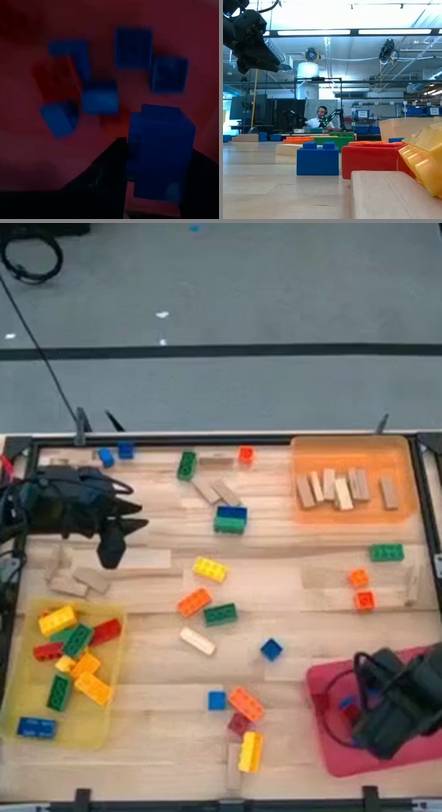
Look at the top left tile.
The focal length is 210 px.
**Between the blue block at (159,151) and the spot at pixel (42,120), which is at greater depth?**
Probably the spot at pixel (42,120).

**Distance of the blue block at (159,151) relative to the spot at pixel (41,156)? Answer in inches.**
approx 8.0 inches

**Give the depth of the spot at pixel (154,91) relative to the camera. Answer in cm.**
That's 19.3 centimeters.

